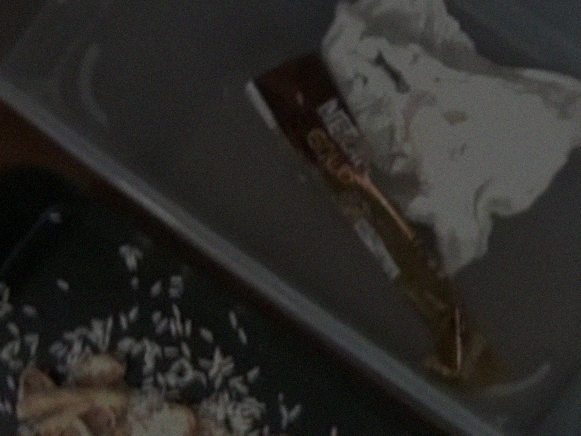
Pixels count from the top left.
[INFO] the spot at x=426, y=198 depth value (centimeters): 30
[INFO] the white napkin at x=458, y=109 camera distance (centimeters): 31
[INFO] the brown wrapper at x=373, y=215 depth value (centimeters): 31
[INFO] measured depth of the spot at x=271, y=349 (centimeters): 33
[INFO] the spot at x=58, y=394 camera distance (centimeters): 33
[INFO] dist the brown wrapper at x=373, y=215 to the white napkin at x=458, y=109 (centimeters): 6
